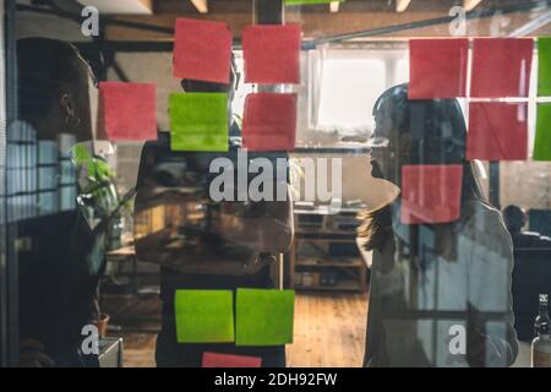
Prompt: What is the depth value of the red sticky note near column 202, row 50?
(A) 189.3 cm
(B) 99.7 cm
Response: (B) 99.7 cm

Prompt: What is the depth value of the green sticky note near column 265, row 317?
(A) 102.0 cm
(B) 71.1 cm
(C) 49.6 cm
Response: (A) 102.0 cm

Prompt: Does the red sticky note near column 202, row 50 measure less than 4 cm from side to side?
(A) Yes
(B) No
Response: (B) No

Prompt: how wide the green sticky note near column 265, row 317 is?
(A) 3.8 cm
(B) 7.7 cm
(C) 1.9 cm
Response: (B) 7.7 cm

